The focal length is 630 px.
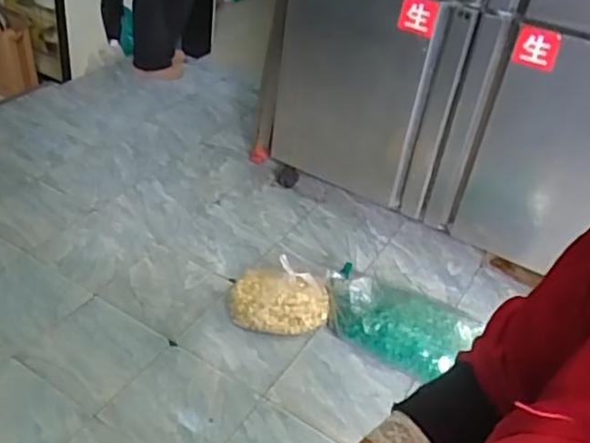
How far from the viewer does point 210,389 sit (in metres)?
1.595

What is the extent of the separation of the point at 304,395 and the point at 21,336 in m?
0.759

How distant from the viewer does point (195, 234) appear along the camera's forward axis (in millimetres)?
2060

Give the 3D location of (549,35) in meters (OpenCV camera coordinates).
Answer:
(0.651, -0.478, 1.644)

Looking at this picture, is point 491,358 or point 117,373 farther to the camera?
point 117,373

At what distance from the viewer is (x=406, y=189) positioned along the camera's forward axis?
2.025m

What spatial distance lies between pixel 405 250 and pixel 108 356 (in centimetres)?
103.2

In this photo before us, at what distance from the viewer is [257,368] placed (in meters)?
1.659

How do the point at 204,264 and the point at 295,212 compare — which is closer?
the point at 204,264

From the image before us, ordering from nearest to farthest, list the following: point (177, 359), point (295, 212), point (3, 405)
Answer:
point (3, 405)
point (177, 359)
point (295, 212)

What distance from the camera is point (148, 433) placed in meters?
1.483

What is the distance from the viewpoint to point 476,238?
80.27 inches

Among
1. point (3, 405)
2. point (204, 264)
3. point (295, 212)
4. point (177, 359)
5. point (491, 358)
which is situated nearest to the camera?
point (491, 358)

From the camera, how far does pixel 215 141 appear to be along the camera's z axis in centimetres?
245.9

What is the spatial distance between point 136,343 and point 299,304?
455mm

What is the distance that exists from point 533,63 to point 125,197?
1.341 meters

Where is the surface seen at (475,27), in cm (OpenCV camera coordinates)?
(47.9, -51.9, 169.6)

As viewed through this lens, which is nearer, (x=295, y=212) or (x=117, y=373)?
(x=117, y=373)

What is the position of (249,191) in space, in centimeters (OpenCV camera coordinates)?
(-16.5, -10.8, 223.4)

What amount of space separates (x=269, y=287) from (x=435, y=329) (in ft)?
1.501

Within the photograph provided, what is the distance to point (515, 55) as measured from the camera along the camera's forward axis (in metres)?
1.716

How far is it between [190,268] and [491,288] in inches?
40.43

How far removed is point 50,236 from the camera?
1939 mm
